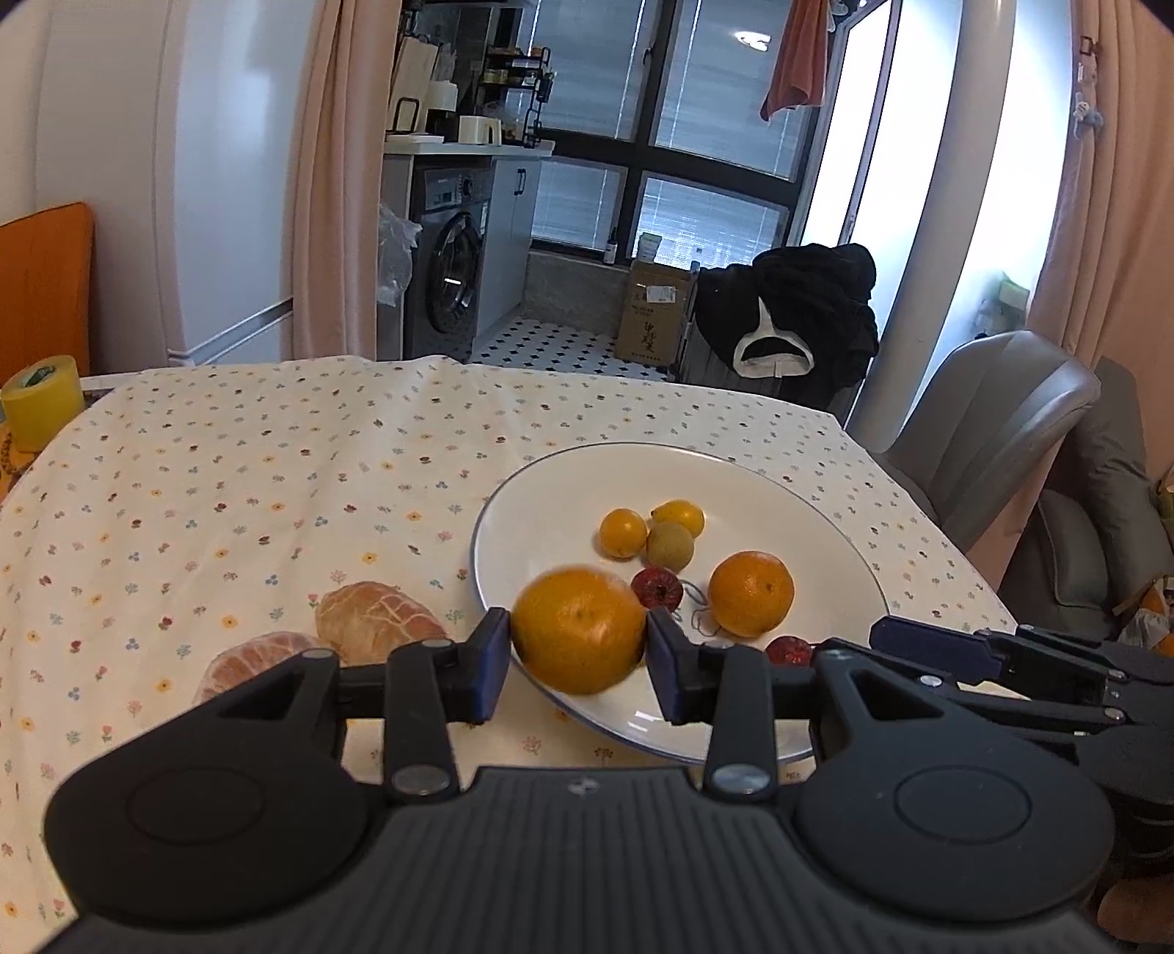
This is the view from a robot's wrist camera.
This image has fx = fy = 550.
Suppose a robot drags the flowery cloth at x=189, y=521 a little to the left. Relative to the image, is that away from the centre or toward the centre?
Away from the centre.
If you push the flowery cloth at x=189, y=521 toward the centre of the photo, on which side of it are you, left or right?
Left.
